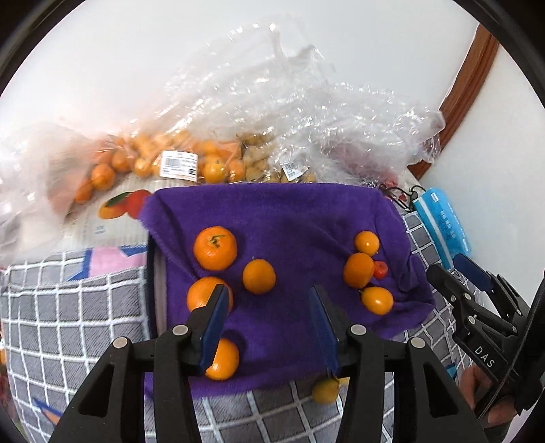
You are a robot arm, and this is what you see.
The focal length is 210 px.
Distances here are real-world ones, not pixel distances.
- How far from point (306, 192) is point (245, 145)?
- Somewhere around 11.6 centimeters.
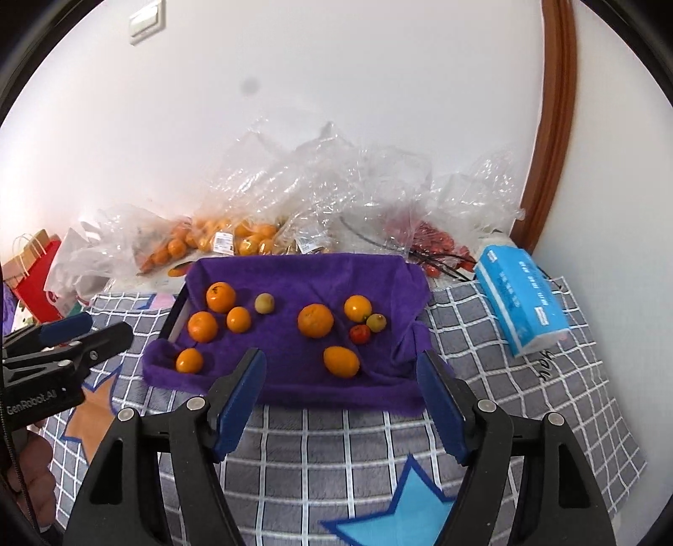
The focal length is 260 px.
- How far from point (171, 265) is point (285, 197)?
- Somewhere around 25.9 centimeters.
